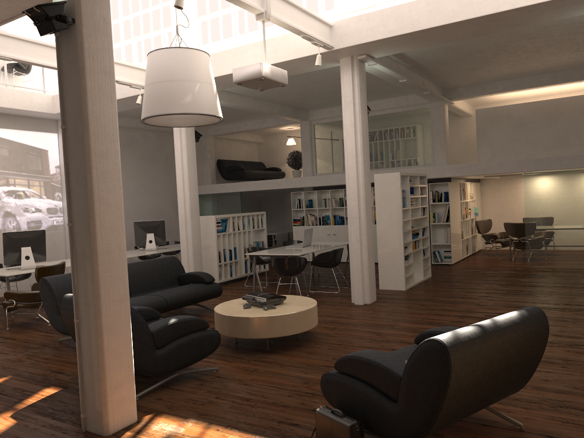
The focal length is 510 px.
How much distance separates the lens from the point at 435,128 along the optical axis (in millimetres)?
15660

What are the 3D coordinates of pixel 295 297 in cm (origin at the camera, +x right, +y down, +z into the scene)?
(5, 131, 845)

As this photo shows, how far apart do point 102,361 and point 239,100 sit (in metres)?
10.8

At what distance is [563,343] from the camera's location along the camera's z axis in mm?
7031

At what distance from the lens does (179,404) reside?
559 cm

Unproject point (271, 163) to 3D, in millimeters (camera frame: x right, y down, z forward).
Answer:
(-976, -2607, 23712)

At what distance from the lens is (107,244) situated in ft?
16.2

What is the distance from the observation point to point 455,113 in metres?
19.2

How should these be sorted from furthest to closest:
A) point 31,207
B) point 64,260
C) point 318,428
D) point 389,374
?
point 31,207 > point 64,260 > point 318,428 > point 389,374

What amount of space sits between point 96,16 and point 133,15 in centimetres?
1009

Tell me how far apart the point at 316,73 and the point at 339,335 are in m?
7.18

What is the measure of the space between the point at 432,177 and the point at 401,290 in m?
4.65

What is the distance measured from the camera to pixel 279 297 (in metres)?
7.87

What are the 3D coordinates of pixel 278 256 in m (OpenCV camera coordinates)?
(-0.33, 0.89, 12.07)

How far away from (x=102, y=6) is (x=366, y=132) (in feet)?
20.9

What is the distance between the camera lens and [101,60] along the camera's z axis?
4928 mm

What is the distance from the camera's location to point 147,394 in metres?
5.93

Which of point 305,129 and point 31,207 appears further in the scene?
point 305,129

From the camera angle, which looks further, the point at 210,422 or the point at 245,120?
the point at 245,120

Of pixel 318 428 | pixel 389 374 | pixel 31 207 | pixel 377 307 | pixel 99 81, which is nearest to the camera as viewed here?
pixel 389 374

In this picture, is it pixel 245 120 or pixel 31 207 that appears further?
pixel 245 120

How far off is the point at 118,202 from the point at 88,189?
0.34 m

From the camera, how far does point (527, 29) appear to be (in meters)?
10.0
